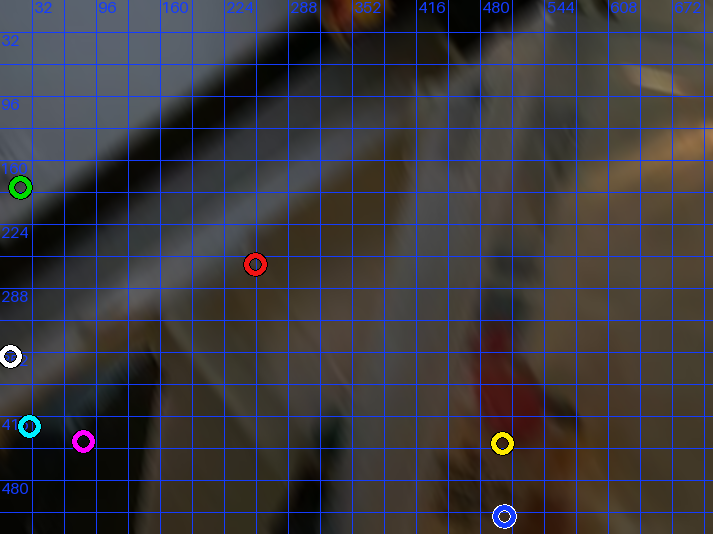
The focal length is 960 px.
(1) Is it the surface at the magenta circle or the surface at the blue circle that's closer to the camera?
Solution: the surface at the magenta circle
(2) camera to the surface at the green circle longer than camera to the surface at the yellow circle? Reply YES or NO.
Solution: YES
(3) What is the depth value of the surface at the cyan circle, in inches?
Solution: 3.4 inches
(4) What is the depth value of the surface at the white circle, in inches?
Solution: 24.2 inches
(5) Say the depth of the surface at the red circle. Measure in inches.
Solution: 23.0 inches
